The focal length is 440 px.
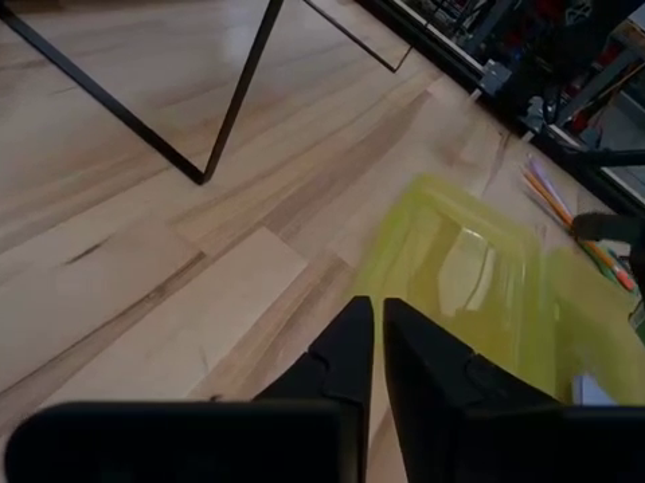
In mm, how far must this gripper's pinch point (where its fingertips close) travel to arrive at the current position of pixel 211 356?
148

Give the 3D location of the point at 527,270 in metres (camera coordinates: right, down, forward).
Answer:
(0.196, 0.028, 0.406)

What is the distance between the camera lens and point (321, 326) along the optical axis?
27.4cm

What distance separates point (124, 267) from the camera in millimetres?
240

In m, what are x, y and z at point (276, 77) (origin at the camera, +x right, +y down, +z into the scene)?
(-0.046, -0.167, 0.444)

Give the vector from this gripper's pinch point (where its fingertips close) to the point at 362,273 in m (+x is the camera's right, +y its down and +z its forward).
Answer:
(0.015, 0.003, 0.212)

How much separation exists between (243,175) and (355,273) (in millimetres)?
111

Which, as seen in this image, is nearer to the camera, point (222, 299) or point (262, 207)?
point (222, 299)

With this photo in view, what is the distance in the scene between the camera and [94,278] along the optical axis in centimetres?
22.9

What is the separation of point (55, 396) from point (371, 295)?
19.2cm

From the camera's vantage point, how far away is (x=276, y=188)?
1.105ft

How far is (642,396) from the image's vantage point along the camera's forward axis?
374 mm

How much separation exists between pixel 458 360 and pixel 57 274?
21.6cm

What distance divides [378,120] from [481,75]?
0.357 m

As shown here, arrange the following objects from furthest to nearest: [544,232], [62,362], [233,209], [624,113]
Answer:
1. [624,113]
2. [544,232]
3. [233,209]
4. [62,362]

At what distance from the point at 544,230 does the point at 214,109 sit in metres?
0.406

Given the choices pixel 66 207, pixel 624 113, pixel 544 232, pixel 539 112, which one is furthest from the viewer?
pixel 624 113

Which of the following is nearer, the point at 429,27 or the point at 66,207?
the point at 66,207

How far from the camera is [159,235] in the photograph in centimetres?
26.3

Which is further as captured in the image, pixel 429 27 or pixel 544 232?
pixel 429 27

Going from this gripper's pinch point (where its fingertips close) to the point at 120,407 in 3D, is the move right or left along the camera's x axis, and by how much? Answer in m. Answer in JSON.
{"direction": "left", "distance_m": 0.031}

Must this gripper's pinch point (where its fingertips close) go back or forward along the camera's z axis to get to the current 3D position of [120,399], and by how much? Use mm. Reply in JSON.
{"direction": "forward", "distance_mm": 90}

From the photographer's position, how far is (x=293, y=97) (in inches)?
17.12

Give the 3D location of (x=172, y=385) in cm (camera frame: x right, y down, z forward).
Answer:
(-7.2, 7.0, 21.2)

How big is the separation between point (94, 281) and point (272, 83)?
0.278 m

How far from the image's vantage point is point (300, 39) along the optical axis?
0.528 m

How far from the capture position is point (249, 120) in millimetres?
377
